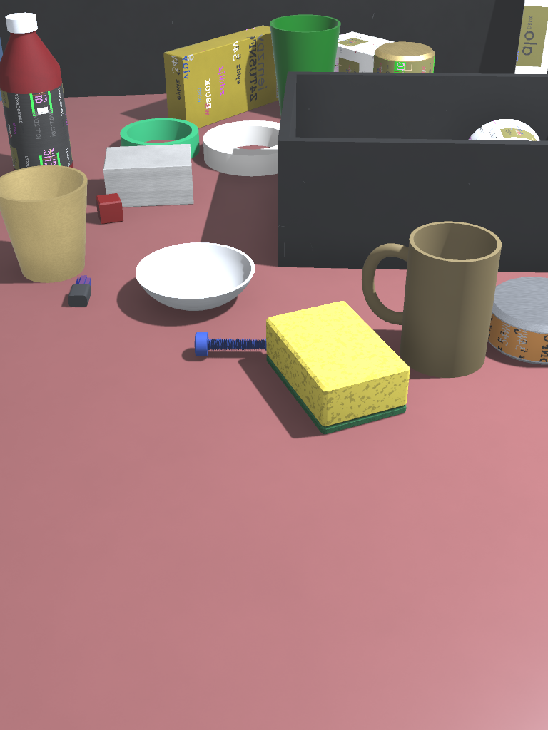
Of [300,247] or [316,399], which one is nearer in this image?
[316,399]

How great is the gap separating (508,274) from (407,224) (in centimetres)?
10.4

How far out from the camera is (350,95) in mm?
945

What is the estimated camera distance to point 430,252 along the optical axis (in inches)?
27.70

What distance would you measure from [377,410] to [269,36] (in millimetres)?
708

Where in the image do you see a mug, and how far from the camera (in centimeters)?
[442,296], 65.8 centimeters

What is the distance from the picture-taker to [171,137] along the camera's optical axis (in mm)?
1119

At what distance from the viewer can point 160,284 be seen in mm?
803

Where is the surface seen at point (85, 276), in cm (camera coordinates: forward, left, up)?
(80.9, 16.5, 7.8)

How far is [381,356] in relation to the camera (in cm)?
64.9

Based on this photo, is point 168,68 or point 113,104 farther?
point 113,104

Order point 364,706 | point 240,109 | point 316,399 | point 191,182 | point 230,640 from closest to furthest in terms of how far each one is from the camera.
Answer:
point 364,706 < point 230,640 < point 316,399 < point 191,182 < point 240,109

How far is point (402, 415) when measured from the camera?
657 millimetres

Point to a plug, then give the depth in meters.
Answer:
(80, 292), 0.784 meters

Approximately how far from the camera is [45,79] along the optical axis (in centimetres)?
94.4

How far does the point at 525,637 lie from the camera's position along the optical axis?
493mm

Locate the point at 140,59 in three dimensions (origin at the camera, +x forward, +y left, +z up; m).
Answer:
(1.372, 0.199, 0.456)

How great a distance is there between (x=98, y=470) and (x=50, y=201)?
0.891 ft

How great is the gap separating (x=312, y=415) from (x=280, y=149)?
0.257 m
